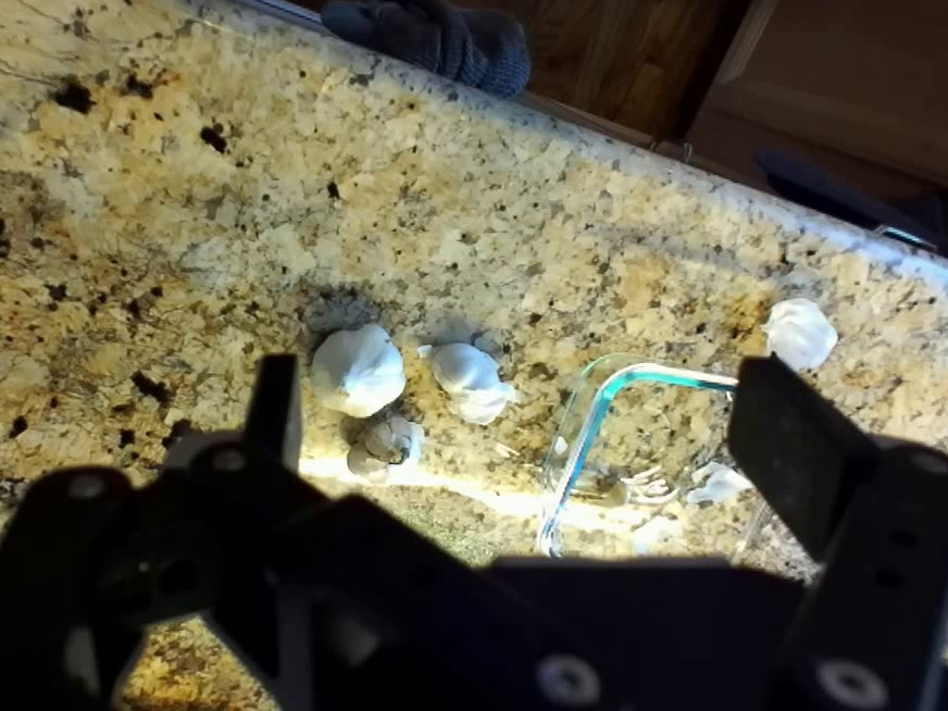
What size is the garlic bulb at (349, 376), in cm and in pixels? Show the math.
Real size: about 6.0 cm
Endpoints: (317, 397), (395, 347)
Size in the image = sqrt((395 - 317)^2 + (397 - 347)^2) = 93 px
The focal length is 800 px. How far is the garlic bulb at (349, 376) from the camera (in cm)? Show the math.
Depth = focal length * real size / size in the image = 800 * 6.0 / 93 = 51.6 cm
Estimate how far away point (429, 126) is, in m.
0.482
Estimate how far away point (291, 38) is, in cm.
44.6
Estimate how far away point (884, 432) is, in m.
0.648
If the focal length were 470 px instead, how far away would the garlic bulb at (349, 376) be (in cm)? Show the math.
Depth = focal length * real size / size in the image = 470 * 6.0 / 93 = 30.3 cm
